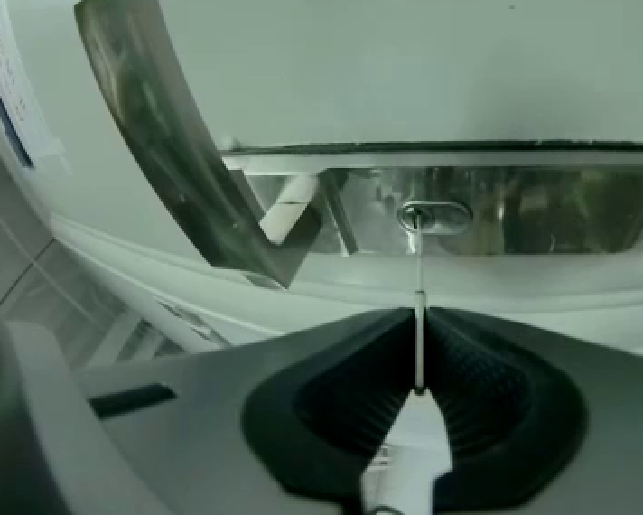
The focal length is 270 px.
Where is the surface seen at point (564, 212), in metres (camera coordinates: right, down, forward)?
(0.109, -0.014, 0.092)

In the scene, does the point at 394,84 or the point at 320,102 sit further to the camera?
the point at 320,102

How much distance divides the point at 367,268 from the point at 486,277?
8.3 cm

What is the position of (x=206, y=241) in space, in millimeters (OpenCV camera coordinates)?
(-44, -5, 110)

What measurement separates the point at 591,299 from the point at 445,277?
11.8cm

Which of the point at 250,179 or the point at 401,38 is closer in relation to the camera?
the point at 401,38

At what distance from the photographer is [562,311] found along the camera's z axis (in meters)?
0.161

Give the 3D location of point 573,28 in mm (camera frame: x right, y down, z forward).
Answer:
(76, -71, 40)

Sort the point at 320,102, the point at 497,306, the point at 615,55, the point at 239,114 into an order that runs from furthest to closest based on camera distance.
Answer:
the point at 497,306, the point at 239,114, the point at 320,102, the point at 615,55

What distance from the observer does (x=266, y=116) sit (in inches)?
4.98

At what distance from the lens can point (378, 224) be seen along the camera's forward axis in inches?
5.58

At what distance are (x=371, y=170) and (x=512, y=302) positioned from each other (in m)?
0.151

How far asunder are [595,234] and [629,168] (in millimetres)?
43

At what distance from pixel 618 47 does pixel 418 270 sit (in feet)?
0.536

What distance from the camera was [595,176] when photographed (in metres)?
0.071

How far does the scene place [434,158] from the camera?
0.334ft

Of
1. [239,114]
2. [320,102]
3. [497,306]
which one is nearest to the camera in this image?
[320,102]

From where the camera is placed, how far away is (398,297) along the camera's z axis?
21.6 cm

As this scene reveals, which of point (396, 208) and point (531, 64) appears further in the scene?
point (396, 208)

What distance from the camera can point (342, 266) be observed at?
8.20 inches

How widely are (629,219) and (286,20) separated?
0.186 meters

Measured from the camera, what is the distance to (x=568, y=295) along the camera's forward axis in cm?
14.8

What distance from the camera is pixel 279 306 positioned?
0.295 metres
